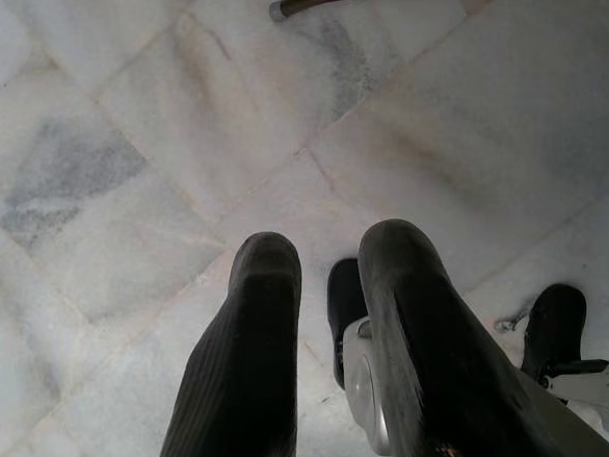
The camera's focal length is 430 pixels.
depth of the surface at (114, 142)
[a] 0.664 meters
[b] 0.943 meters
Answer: a
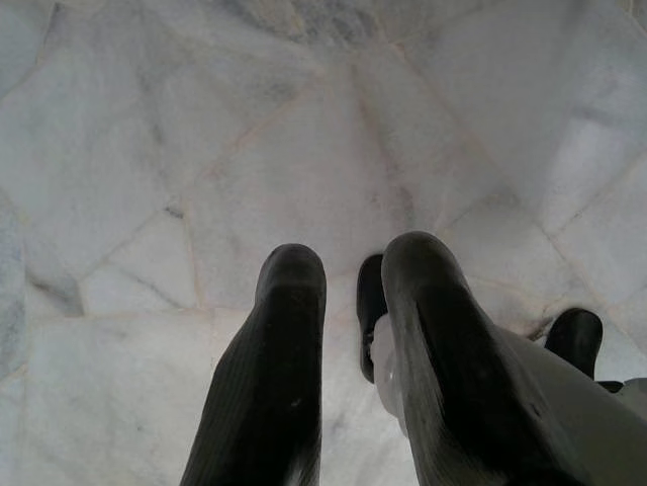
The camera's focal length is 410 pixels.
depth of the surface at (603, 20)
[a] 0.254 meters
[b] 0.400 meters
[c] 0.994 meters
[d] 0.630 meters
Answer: d
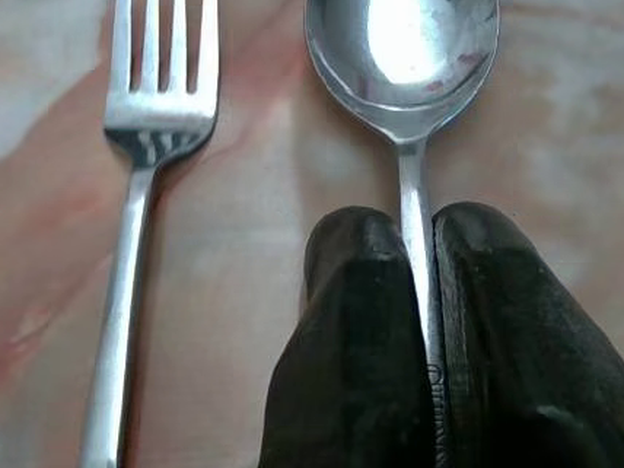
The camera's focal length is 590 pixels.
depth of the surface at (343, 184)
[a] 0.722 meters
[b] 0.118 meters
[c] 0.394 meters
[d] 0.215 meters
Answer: b
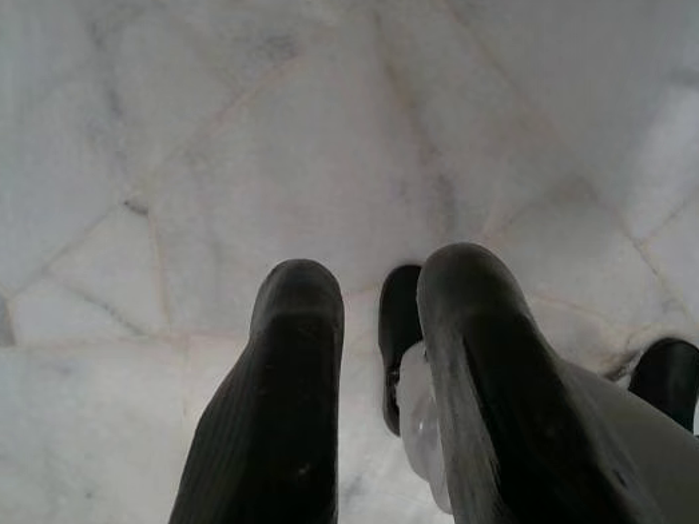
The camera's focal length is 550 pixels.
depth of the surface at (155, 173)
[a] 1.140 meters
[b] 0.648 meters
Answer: b
